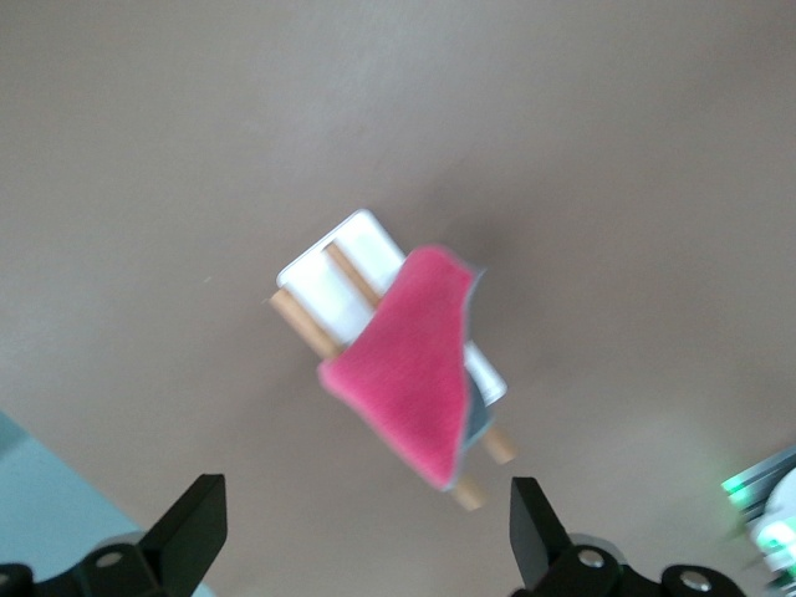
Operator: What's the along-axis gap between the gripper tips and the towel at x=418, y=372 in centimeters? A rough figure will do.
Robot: 16 cm
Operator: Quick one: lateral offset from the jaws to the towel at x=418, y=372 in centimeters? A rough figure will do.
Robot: 2 cm right
